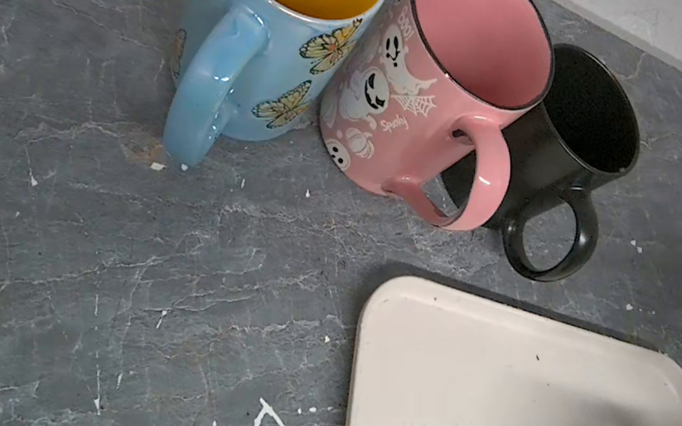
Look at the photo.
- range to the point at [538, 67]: 28.8 centimetres
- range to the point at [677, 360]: 42.7 centimetres
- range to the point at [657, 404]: 39.8 centimetres
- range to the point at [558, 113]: 36.4 centimetres
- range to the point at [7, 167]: 26.8 centimetres
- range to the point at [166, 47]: 32.3 centimetres
